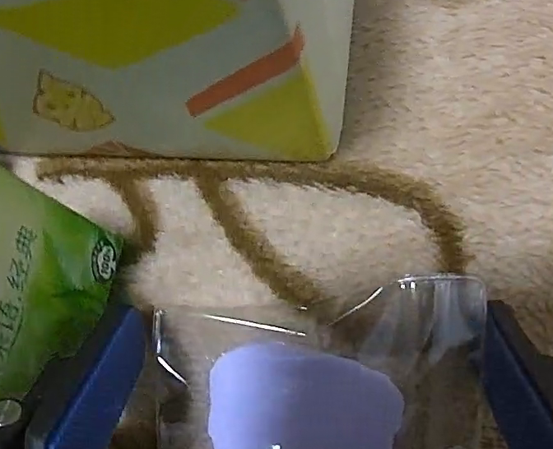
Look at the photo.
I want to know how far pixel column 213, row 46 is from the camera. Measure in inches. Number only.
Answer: 3.4
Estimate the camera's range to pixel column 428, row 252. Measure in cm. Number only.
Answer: 11.5
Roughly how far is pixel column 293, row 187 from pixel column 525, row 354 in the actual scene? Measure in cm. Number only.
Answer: 6.9
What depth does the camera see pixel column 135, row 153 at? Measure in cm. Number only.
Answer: 13.7
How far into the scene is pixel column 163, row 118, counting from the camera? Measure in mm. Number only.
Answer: 115
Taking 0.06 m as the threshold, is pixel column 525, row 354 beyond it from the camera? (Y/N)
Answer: Y.
